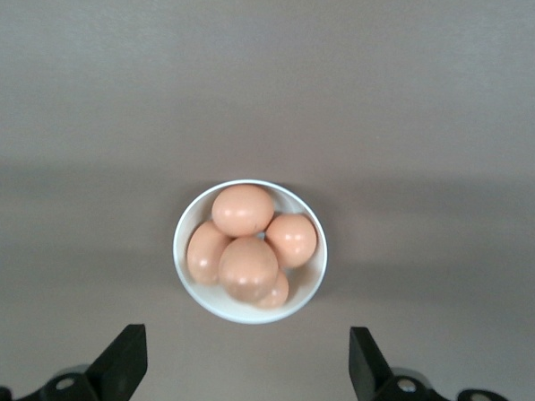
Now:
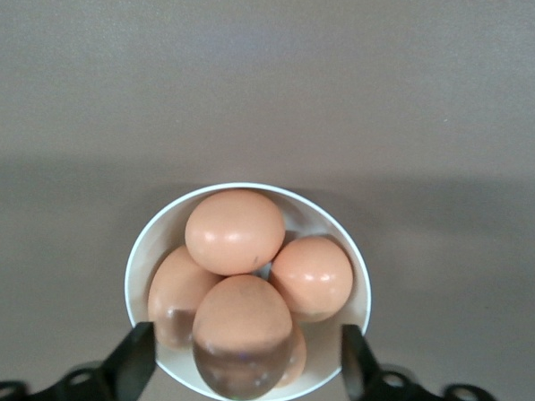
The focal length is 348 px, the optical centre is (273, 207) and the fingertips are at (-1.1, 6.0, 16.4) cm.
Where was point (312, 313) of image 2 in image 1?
[290, 260]
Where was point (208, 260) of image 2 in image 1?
[226, 227]
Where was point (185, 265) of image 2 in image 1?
[211, 232]
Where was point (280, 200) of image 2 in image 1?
[271, 191]
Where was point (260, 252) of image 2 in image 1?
[258, 222]
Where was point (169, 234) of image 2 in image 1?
[200, 214]
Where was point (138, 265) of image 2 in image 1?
[181, 233]
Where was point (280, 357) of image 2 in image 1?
[270, 281]
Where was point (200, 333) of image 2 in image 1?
[223, 268]
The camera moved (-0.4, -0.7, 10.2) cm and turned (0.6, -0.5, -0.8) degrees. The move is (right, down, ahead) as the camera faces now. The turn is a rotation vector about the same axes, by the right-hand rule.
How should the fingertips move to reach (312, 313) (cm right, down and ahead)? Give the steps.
In image 1: (290, 260)
Lens distortion: small
Without the rotation = (290, 260) rotated by (-0.6, 0.5, 0.8) degrees = (292, 264)
Shift in y = 264 - 313 = -49 px
Pixels from centre = 264 - 207 = 57 px
Depth = (focal length * move down - pixels from centre * move ahead) / shift = (348 * (-0.7) - 57 * 10.2) / (-49) = (-243.6 - 581.4) / (-49) = -825 / (-49) = 16.8 cm
Right of the camera = (x - centre x) * depth / focal length = (312 - 273) * 16.8 / 348 = 1.9 cm
Down from the camera = (y - centre y) * depth / focal length = (313 - 207) * 16.8 / 348 = 5.1 cm
Offset = (right, down, depth) - fingertips = (1.9, 5.1, 16.8) - (-1.1, 6.0, 16.4) = (3.0, -0.9, 0.4) cm
Would the fingertips close on that exact spot? maybe
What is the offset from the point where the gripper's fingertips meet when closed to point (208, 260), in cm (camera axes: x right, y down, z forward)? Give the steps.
In image 1: (226, 227)
Lens distortion: small
Without the rotation = (226, 227) rotated by (-0.6, 0.5, 0.8) degrees = (229, 230)
Shift in y = 230 - 260 = -30 px
Pixels from centre = 230 - 207 = 23 px
Depth = (focal length * move down - pixels from centre * move ahead) / shift = (348 * (-0.7) - 23 * 10.2) / (-30) = (-243.6 - 234.6) / (-30) = -478.2 / (-30) = 15.9 cm
Right of the camera = (x - centre x) * depth / focal length = (208 - 273) * 15.9 / 348 = -3.0 cm
Down from the camera = (y - centre y) * depth / focal length = (260 - 207) * 15.9 / 348 = 2.4 cm
Offset = (right, down, depth) - fingertips = (-3.0, 2.4, 15.9) - (-1.1, 6.0, 16.4) = (-1.9, -3.6, -0.5) cm
Would the fingertips close on that exact spot? no
